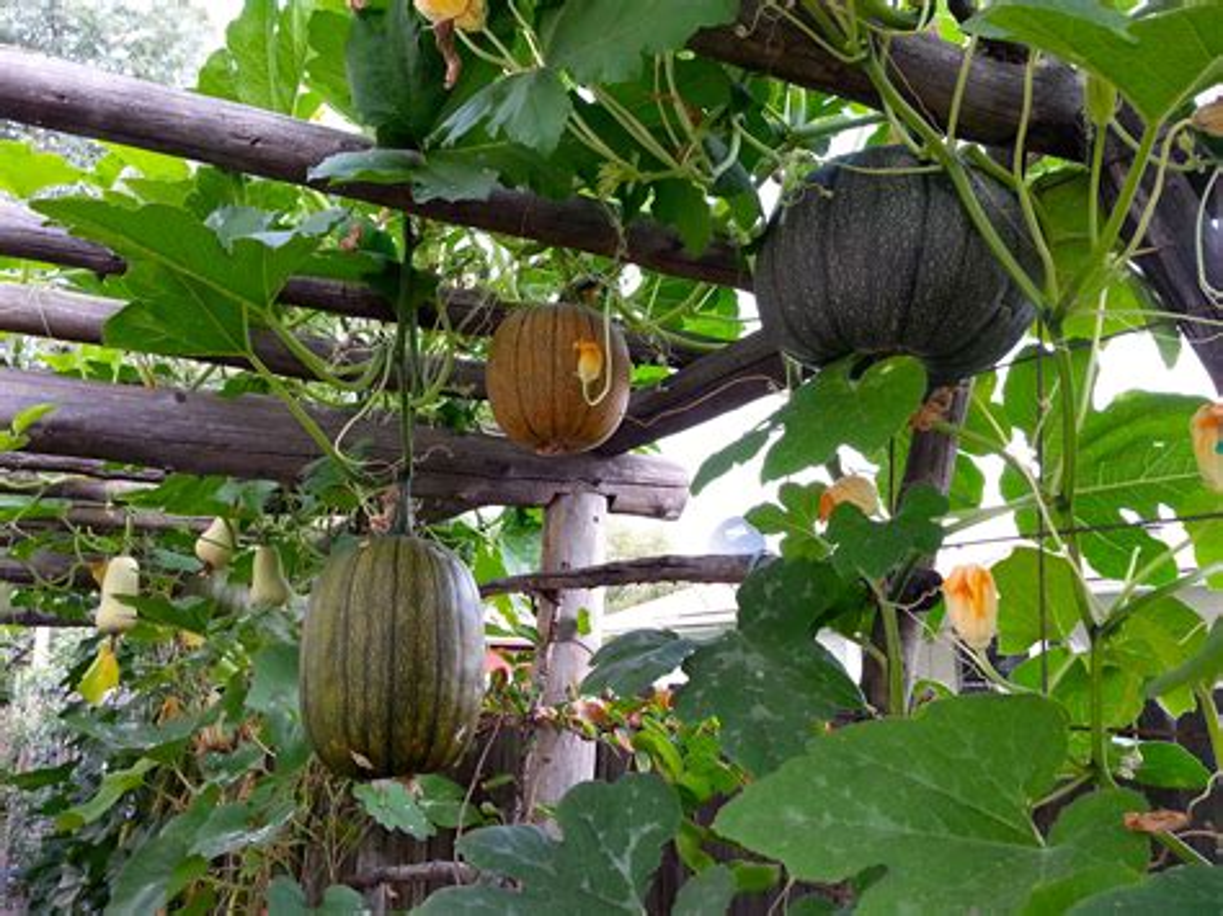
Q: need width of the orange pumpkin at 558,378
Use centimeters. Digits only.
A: 19.2
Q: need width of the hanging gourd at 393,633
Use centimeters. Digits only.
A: 21.0
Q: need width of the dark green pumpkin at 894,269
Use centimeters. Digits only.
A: 28.0
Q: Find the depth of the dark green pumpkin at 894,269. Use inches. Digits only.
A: 78.7
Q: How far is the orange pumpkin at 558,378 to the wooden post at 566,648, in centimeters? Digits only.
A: 98.7
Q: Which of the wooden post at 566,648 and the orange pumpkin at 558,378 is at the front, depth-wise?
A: orange pumpkin
